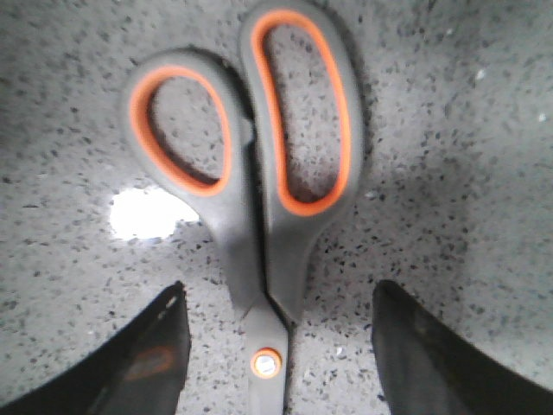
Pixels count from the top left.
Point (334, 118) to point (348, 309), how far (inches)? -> 2.7 in
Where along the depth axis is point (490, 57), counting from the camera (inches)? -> 5.5 in
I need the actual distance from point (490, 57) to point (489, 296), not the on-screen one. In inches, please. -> 3.2 in
